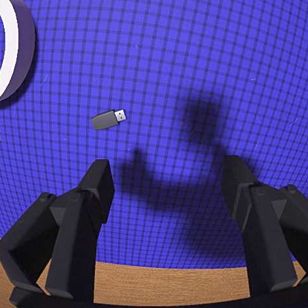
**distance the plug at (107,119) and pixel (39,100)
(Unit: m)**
0.062

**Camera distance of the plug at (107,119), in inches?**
6.3

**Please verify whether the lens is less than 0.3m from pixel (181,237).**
yes

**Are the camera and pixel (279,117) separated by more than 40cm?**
no

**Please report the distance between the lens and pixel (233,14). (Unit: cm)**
12.8

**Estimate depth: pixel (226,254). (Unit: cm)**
24.7

